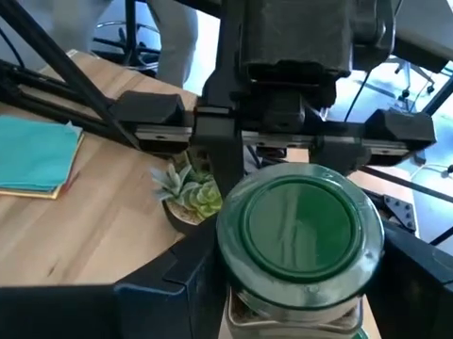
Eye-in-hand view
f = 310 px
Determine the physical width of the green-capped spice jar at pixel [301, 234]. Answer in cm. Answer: 4.1cm.
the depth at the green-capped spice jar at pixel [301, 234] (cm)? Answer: 7.8cm.
